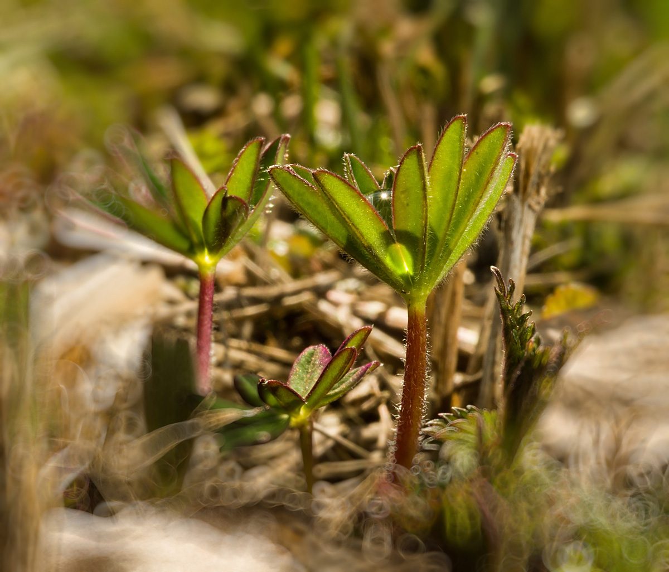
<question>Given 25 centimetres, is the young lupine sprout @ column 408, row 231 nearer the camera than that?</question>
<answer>Yes</answer>
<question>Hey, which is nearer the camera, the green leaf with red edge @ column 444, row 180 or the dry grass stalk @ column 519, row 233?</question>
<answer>The green leaf with red edge</answer>
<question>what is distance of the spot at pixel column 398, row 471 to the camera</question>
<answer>Approximately 17.6 centimetres</answer>
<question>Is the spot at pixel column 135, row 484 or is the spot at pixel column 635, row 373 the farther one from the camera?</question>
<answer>The spot at pixel column 635, row 373</answer>
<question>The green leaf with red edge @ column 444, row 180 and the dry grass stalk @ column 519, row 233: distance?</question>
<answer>Approximately 3.8 centimetres</answer>
